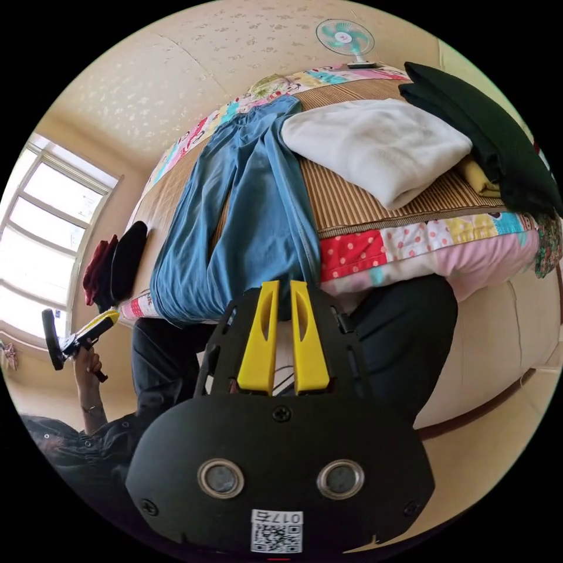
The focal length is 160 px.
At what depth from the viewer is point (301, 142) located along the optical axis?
18.5 centimetres

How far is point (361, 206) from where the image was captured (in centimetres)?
17.4

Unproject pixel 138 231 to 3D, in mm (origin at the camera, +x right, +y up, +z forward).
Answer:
(-490, 191, 412)

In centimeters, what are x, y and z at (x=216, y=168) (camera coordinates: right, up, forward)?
(-17.3, 31.9, 35.1)

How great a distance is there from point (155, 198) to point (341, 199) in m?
0.840

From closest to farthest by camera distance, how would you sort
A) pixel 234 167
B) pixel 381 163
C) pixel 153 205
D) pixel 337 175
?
pixel 381 163 → pixel 337 175 → pixel 234 167 → pixel 153 205

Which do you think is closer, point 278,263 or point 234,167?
point 278,263

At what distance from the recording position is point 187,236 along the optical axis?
0.997ft

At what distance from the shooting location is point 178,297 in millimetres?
274

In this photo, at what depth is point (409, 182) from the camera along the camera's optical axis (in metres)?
0.115

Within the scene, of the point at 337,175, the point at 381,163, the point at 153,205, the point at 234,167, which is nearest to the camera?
the point at 381,163

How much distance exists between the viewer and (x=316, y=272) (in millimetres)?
181

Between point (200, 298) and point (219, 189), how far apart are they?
0.239 metres

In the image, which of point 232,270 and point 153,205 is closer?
point 232,270

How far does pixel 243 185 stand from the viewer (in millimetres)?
230

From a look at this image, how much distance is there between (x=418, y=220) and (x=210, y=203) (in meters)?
0.359

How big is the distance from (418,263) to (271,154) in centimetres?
28.0

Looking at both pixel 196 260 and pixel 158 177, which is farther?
pixel 158 177

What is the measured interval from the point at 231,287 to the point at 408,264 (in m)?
0.224

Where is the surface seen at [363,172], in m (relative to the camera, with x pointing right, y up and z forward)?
(0.090, 0.126, 0.141)

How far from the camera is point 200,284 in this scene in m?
0.248

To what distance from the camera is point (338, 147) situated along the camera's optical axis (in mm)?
143

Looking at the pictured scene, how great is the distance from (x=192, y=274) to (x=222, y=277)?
0.085 meters
